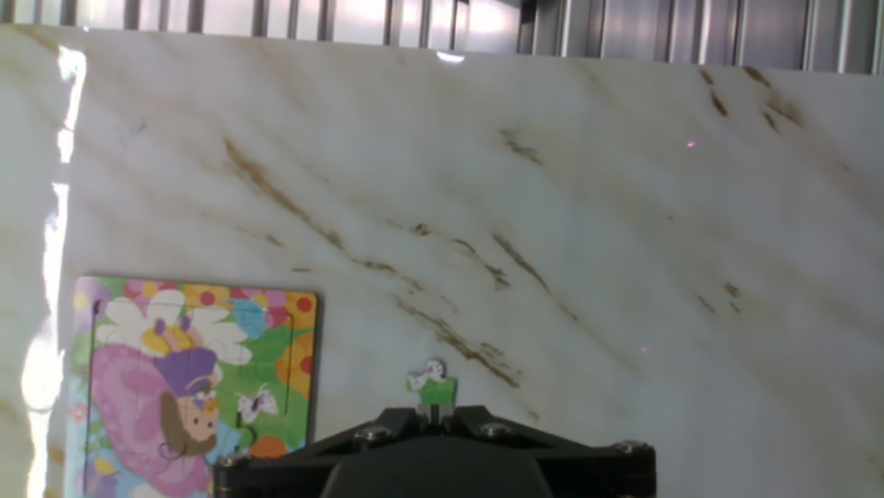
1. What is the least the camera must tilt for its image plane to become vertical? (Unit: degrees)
87 degrees.
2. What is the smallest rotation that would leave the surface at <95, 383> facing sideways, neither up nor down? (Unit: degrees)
86 degrees.
